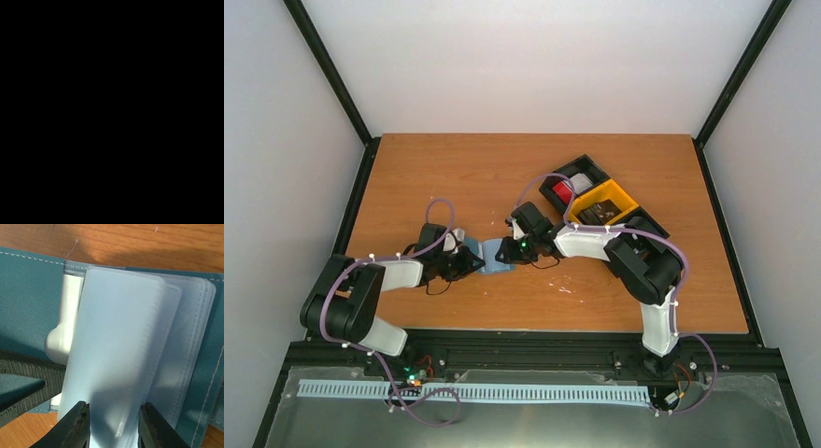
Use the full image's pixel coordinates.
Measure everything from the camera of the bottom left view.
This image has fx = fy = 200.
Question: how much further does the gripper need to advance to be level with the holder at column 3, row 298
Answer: Roughly 0.038 meters.

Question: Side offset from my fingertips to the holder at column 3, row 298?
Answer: 0.064 meters left.

